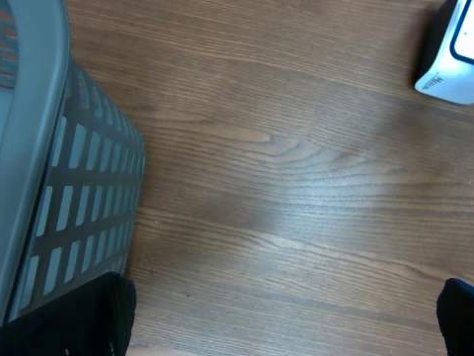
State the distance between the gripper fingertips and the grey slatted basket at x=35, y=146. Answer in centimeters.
approx. 12.0 centimetres
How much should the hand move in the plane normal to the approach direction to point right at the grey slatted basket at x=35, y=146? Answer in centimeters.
left 10.4 centimetres, then up 2.5 centimetres
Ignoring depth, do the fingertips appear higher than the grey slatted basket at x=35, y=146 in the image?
no
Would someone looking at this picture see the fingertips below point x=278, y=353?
no
